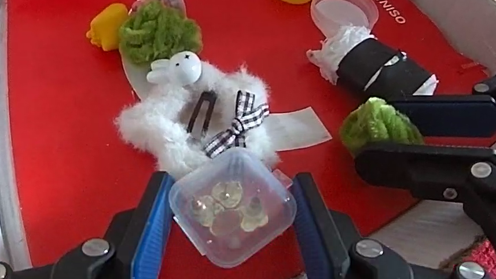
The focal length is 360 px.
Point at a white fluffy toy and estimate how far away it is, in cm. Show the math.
Location: (151, 125)
Endpoints: (116, 122), (267, 104)
Apparent span = √((267 − 116)² + (122 − 104)²) = 152 px
True span ≈ 6.1 cm
Depth = focal length × true span ÷ apparent span = 360 × 6.1 ÷ 152 = 14.4 cm
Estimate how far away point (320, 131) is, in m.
0.155
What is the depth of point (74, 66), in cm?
16.1
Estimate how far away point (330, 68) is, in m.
0.168
